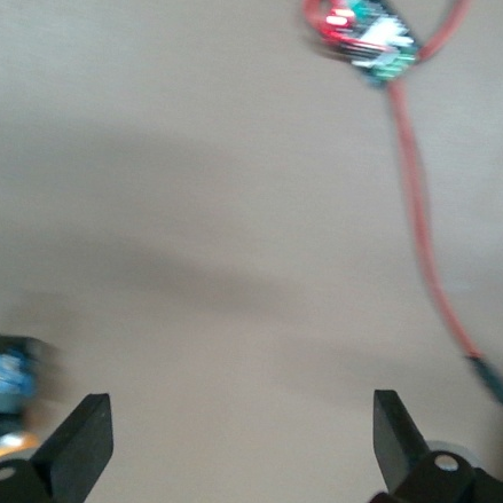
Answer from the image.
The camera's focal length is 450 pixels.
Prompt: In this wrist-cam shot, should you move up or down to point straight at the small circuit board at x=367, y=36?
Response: up

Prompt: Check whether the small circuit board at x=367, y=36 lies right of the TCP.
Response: yes

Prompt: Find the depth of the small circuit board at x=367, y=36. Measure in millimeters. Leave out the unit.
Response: 249

